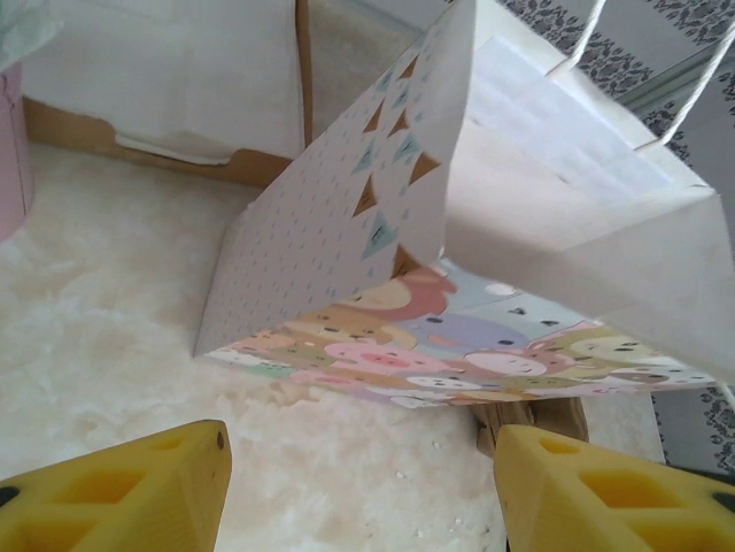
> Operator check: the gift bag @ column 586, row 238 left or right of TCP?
Right
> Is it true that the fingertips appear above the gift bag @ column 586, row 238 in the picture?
No
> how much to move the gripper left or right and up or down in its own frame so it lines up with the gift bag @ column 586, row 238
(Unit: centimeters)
15.9 cm right / 4.2 cm down
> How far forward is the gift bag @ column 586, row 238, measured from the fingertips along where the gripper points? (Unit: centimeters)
23.3 cm
